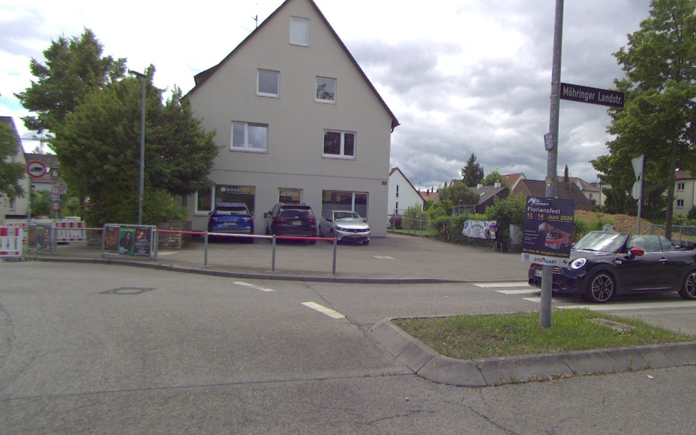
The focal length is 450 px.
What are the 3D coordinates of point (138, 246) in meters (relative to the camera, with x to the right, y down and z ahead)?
(-6.17, 0.82, 13.58)

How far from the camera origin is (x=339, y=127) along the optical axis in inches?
964

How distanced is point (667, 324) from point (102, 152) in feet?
58.2

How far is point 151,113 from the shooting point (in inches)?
744

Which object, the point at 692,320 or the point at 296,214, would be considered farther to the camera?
the point at 296,214

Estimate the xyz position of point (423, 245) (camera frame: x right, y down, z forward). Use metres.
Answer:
(3.28, 1.16, 19.42)

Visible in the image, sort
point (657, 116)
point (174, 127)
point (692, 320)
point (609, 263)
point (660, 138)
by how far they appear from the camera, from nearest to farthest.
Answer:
1. point (692, 320)
2. point (609, 263)
3. point (657, 116)
4. point (660, 138)
5. point (174, 127)

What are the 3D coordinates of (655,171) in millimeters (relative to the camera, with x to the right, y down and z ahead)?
(12163, -1738, 17275)

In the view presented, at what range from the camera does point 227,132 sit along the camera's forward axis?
23.0 m

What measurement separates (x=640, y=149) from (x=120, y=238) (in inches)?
701

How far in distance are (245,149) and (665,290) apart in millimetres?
18751

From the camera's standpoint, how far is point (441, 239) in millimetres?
22896

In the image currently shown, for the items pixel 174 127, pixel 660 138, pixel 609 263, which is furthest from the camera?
pixel 174 127

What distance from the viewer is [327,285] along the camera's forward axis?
9909 mm

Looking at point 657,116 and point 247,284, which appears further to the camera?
point 657,116

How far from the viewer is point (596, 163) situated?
16078mm

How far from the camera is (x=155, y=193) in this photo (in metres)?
16.7

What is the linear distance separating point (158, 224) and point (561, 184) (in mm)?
73193

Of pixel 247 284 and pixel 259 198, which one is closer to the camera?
pixel 247 284

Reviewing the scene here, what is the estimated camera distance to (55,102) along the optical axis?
26.6m

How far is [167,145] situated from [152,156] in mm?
1256

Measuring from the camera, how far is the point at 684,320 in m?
6.74

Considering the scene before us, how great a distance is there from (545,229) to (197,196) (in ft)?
66.1
